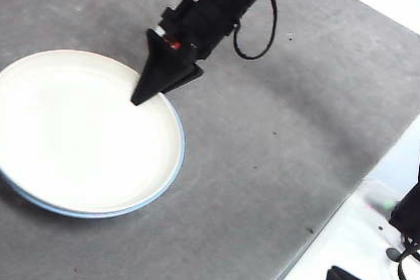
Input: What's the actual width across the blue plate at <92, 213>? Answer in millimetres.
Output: 219 mm
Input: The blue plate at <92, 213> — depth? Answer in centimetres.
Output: 44.6 cm
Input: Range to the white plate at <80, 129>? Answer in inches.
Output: 20.3 in
